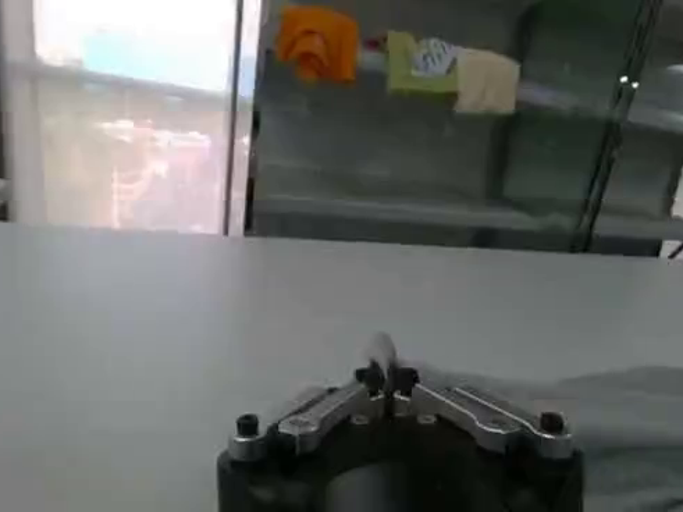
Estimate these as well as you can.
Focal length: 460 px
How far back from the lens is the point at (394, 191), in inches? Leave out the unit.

54.6

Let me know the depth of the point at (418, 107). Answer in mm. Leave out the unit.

1541

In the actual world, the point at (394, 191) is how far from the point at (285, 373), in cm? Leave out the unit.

113.1

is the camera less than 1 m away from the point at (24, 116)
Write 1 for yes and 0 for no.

0

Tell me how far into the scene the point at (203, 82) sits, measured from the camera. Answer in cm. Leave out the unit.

152.2

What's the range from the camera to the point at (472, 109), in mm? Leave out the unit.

1181

